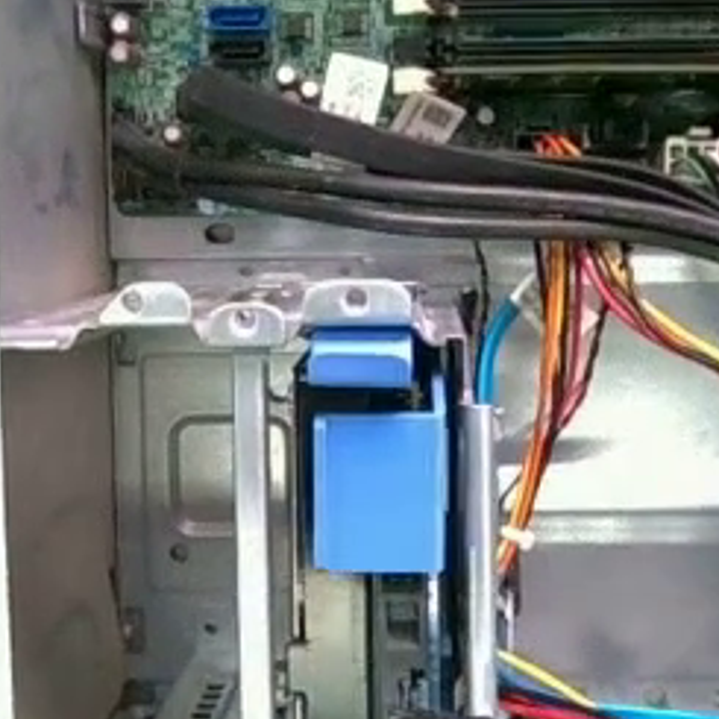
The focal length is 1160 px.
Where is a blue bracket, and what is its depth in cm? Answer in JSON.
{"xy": [380, 462], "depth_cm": 18.7}
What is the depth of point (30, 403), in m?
0.271
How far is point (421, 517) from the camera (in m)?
0.187
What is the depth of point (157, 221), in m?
0.335
